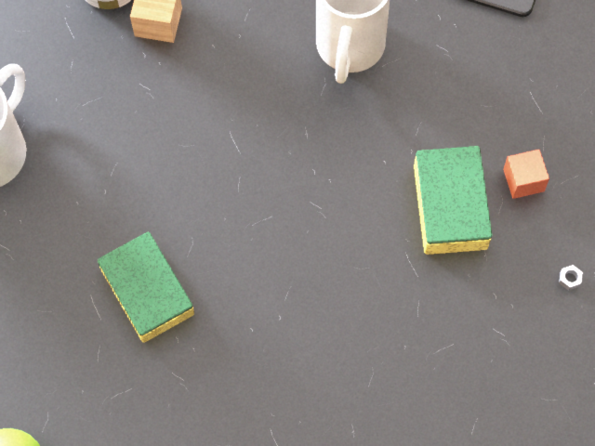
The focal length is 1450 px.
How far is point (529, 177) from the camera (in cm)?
137.2
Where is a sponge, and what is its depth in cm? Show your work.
Position in the image: (146, 286)
Endpoints: (122, 245), (169, 327)
Apparent span = √((169 - 122)² + (327 - 245)²) = 95 px
Real span ≈ 8.9 cm
Depth = focal length × real span / apparent span = 1450 × 8.9 / 95 = 135.8 cm
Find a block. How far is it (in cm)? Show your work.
Position in the image: (156, 19)
Endpoints: (131, 14), (177, 21)
Apparent span = √((177 - 131)² + (21 - 14)²) = 47 px
Real span ≈ 4.7 cm
Depth = focal length × real span / apparent span = 1450 × 4.7 / 47 = 145.0 cm
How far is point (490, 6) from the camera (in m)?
1.472
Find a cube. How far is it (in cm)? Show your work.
Position in the image: (526, 174)
Endpoints: (521, 154), (531, 193)
Apparent span = √((531 - 521)² + (193 - 154)²) = 40 px
Real span ≈ 4.0 cm
Depth = focal length × real span / apparent span = 1450 × 4.0 / 40 = 145.0 cm
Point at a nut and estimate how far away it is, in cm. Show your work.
Position in the image: (568, 283)
Endpoints: (570, 266), (570, 289)
Apparent span = 289 - 266 = 23 px
Real span ≈ 2.2 cm
Depth = focal length × real span / apparent span = 1450 × 2.2 / 23 = 138.7 cm
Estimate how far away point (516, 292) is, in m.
1.365
